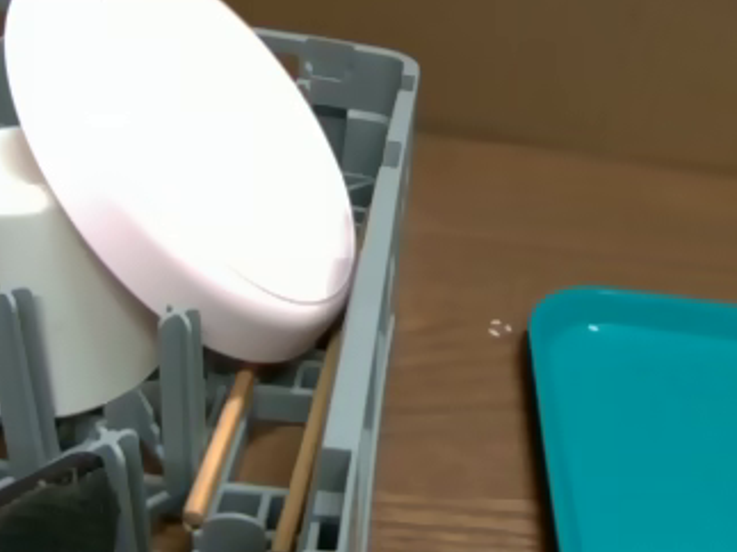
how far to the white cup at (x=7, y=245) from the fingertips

0.193 meters

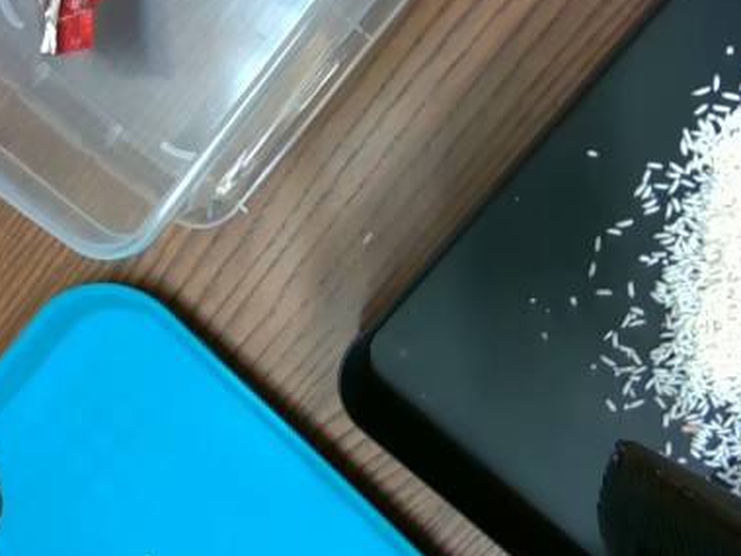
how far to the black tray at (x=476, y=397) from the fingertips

0.211 meters

